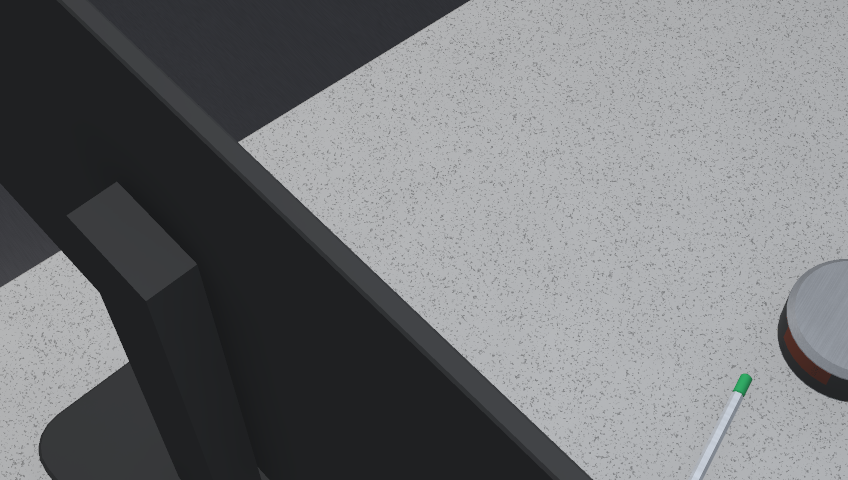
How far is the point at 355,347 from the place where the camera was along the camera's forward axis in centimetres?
42.9

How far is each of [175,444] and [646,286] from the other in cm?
31.9

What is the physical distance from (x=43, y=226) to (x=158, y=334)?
0.268 meters

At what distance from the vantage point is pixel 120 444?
776 mm

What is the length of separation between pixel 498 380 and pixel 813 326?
0.623 feet

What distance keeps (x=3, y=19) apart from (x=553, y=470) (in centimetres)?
31.2

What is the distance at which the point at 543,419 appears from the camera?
0.792 m

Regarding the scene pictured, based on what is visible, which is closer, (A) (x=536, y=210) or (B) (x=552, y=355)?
(B) (x=552, y=355)

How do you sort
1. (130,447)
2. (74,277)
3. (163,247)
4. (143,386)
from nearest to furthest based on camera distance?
(163,247) < (143,386) < (130,447) < (74,277)

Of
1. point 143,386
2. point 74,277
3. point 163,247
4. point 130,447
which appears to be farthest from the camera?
point 74,277

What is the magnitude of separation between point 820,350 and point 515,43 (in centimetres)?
32.0

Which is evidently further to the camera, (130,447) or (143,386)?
(130,447)

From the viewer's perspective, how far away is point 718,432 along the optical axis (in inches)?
30.65

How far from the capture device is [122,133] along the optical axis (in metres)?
0.498

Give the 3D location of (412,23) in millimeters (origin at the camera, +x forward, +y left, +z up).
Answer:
(1965, 17, 321)

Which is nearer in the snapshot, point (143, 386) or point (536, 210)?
point (143, 386)

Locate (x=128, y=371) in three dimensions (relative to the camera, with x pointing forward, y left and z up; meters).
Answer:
(0.802, 0.179, -0.080)

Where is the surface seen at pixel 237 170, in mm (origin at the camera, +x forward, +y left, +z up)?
(416, 59, 22)

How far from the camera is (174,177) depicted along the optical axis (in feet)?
1.567

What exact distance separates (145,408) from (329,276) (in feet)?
1.367

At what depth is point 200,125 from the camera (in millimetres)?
426

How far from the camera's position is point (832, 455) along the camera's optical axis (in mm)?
777

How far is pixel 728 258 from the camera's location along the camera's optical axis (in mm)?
852
